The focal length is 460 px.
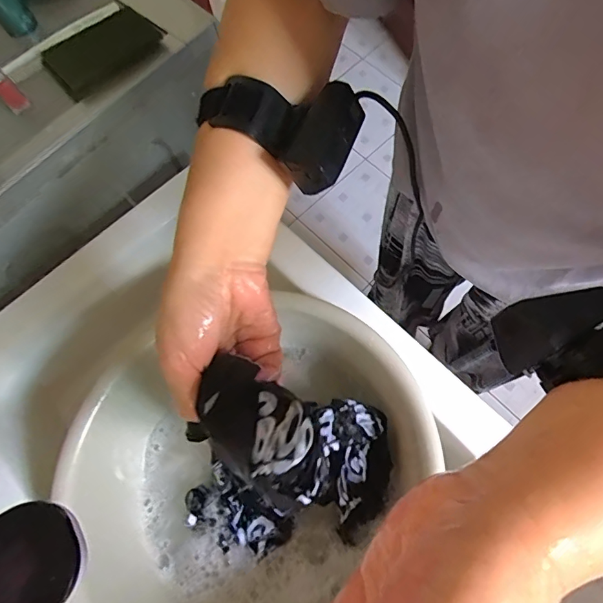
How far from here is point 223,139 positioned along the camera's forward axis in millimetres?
274

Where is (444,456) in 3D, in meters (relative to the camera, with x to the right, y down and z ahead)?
(0.125, 0.132, 0.397)

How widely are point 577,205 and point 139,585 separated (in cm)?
49.8

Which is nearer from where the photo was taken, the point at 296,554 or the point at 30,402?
the point at 296,554

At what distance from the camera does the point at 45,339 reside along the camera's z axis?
51.1 cm

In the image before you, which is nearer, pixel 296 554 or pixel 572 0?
pixel 572 0

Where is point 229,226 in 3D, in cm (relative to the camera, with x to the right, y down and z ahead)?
(-4.3, -4.6, 27.6)

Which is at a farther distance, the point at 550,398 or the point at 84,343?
the point at 84,343

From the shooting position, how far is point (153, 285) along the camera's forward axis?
1.903ft

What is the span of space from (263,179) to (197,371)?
0.398 feet

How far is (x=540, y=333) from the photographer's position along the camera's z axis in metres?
0.207

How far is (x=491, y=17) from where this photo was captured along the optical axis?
0.165m

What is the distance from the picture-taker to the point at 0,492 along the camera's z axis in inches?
20.08

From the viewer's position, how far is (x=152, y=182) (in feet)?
1.936

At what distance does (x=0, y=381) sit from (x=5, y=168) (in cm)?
21.2

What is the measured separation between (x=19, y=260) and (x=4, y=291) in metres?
0.040

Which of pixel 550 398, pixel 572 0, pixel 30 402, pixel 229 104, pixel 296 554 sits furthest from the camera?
pixel 30 402

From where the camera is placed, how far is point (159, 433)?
522 millimetres

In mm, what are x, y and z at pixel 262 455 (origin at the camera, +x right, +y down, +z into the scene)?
(-20, 81, 254)

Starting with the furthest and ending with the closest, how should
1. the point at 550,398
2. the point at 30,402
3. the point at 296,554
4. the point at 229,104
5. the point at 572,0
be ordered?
the point at 30,402 → the point at 296,554 → the point at 229,104 → the point at 550,398 → the point at 572,0

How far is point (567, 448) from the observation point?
16.1cm

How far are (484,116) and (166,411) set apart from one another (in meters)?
0.448

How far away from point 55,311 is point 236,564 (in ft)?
1.031
